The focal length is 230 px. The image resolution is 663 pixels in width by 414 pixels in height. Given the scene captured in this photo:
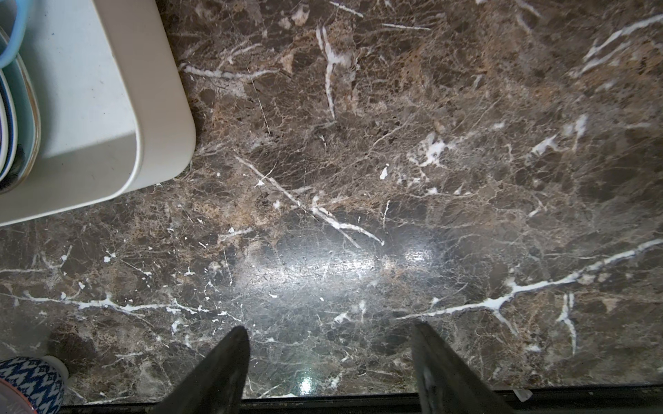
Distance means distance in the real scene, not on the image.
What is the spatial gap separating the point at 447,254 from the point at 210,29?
11.82 inches

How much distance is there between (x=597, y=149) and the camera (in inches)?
7.65

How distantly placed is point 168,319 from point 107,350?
0.12 meters

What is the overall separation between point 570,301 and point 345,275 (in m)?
0.22

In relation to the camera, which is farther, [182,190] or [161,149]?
[182,190]

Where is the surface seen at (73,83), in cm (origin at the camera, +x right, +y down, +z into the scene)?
(-26.3, -11.7, 23.7)

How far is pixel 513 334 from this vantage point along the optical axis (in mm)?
245

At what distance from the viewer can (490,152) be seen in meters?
0.20

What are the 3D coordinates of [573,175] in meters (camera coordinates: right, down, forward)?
(0.210, -0.025, 0.201)

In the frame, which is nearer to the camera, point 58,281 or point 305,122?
point 305,122

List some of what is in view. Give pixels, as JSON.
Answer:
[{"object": "bowl", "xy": [32, 380]}]

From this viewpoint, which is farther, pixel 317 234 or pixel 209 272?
pixel 209 272

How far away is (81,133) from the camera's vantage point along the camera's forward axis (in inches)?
9.81

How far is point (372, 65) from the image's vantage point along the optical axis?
0.659 feet

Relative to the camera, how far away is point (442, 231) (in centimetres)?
22.8

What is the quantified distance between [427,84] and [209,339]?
36.8cm

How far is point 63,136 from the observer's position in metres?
0.25

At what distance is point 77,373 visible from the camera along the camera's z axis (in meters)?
0.35
